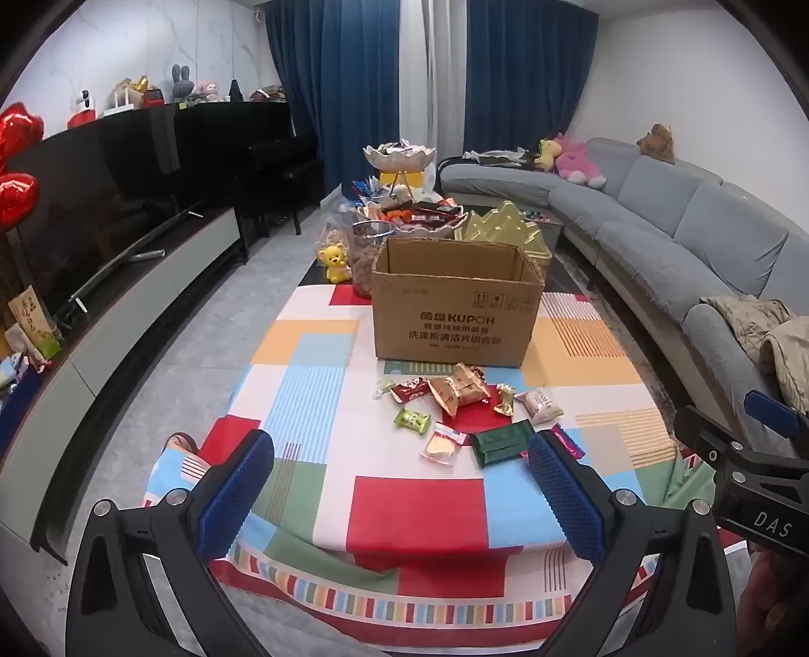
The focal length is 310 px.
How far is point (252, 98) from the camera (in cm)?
176.6
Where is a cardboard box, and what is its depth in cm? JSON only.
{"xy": [448, 299], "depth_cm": 40.3}
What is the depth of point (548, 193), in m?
1.78
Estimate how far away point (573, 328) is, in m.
0.55
